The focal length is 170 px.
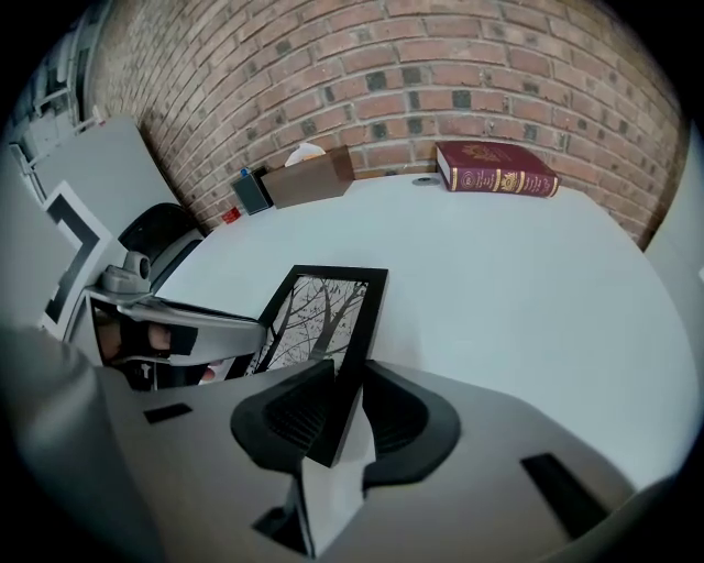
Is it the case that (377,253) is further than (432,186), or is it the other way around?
(432,186)

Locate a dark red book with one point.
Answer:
(494, 167)

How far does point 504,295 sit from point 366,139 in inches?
16.65

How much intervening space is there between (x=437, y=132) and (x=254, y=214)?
53.6 cm

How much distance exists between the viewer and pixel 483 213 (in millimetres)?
195

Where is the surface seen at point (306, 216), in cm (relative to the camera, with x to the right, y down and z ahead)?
(-9.6, -12.6, 32.6)

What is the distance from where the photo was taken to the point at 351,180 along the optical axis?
1.274ft

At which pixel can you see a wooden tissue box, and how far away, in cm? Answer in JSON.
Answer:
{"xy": [308, 176], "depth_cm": 32.3}

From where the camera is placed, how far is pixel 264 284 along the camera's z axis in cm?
21.6

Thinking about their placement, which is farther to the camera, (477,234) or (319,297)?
(477,234)

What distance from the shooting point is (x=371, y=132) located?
0.320m

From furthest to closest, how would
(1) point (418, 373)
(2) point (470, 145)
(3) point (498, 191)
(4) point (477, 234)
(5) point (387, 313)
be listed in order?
(2) point (470, 145) → (3) point (498, 191) → (4) point (477, 234) → (5) point (387, 313) → (1) point (418, 373)

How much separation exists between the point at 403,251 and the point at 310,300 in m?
0.117

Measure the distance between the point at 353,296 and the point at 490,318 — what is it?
11.8cm

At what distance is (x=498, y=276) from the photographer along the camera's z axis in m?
0.134

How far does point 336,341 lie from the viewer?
0.124 meters

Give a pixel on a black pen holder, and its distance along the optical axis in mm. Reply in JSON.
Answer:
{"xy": [252, 190], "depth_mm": 401}

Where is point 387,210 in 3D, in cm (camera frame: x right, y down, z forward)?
(5.7, -10.9, 25.8)

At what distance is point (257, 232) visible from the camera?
13.59 inches

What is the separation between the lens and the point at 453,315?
0.413 feet
